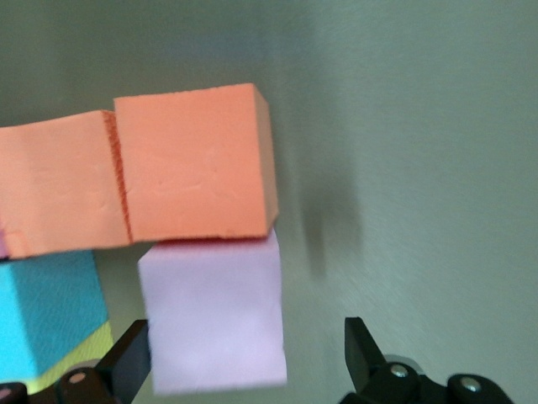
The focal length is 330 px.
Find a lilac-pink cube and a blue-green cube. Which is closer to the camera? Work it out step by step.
Lilac-pink cube: at (211, 324), depth: about 13.9 cm
Blue-green cube: at (43, 311), depth: about 16.6 cm
Comparison: 13.9 < 16.6
Closer: lilac-pink cube
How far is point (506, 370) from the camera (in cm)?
19.0
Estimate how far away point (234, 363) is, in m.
0.141
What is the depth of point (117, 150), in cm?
13.6
